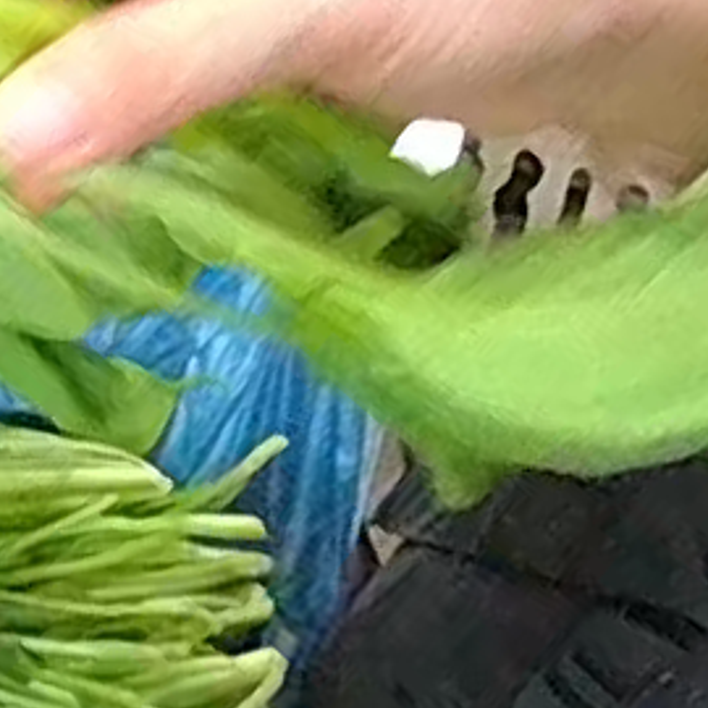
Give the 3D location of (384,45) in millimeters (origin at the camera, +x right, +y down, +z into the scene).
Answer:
(4, -44, 210)

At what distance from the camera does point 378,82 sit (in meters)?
0.212

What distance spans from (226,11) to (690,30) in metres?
0.072

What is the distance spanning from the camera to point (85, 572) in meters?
0.472

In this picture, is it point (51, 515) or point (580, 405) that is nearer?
point (580, 405)

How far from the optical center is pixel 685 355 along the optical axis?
23.7 cm

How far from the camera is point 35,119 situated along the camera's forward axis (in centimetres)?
21.7

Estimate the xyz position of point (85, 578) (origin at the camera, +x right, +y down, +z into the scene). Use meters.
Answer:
(-0.085, 0.071, 0.471)

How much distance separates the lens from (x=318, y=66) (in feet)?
0.689

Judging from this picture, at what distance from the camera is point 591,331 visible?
0.241 metres

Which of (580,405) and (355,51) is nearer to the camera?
(355,51)

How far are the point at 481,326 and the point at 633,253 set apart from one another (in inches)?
1.25

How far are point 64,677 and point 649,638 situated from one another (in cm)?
17.6

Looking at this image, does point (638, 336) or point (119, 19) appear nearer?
point (119, 19)

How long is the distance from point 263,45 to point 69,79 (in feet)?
0.099

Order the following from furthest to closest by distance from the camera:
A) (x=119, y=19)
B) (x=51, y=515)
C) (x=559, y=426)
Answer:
(x=51, y=515) > (x=559, y=426) > (x=119, y=19)

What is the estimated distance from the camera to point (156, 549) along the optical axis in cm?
48.3

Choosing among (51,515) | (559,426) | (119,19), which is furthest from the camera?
(51,515)

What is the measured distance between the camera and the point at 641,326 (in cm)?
24.1

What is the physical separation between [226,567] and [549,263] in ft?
0.857

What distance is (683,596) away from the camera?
1.214 feet

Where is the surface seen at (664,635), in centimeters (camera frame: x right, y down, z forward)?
(7.2, 6.6, 36.6)

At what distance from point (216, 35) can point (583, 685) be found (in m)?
0.219
